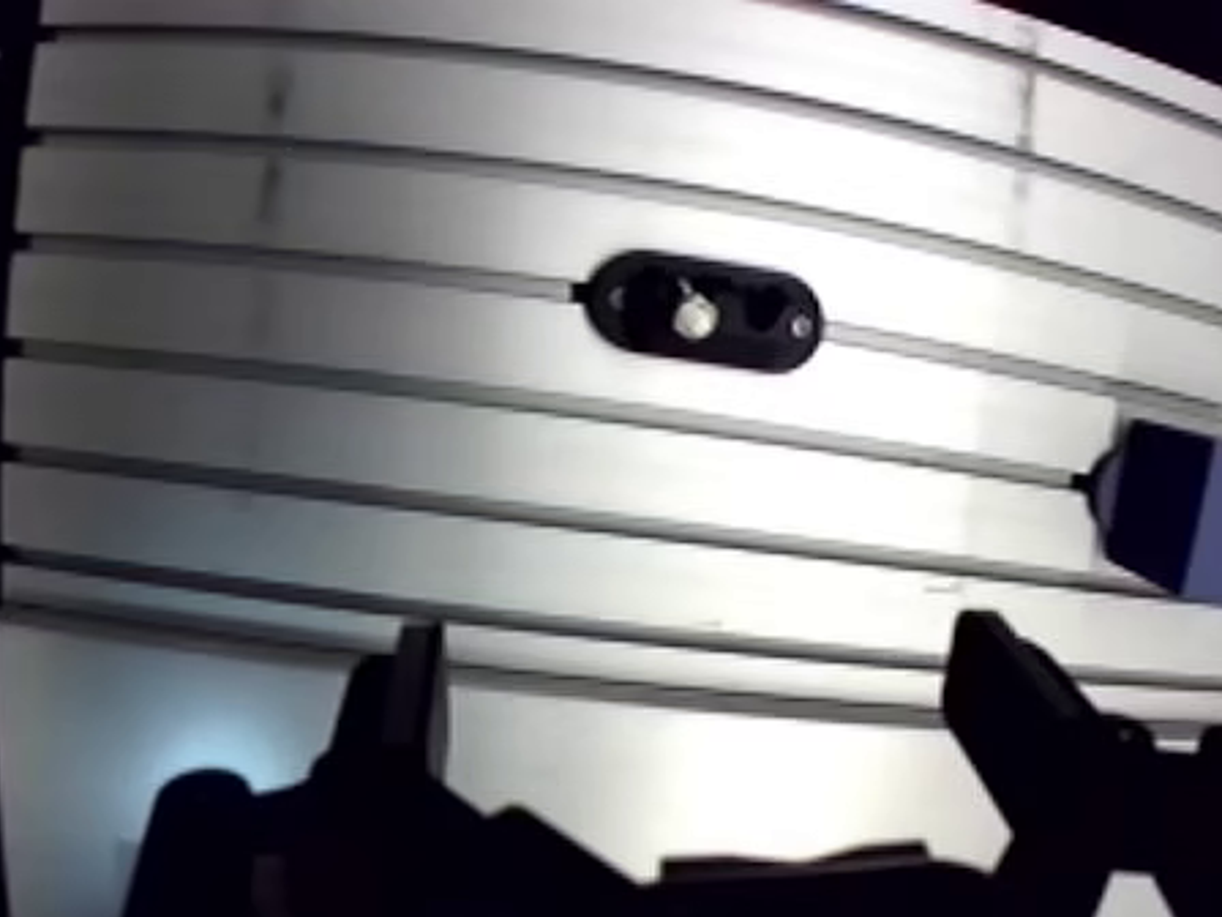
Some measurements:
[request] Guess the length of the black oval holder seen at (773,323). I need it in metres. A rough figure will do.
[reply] Around 0.11 m, longest side.
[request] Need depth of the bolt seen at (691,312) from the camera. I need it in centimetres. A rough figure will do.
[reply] Depth: 40 cm.
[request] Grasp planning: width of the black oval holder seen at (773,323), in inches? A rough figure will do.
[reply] 2 in, roughly.
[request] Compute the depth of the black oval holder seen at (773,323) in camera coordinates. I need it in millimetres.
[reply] About 439 mm.
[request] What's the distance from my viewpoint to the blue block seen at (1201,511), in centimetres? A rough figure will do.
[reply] Approximately 40 cm.
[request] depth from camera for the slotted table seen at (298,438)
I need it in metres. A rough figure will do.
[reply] I'd estimate 0.46 m.
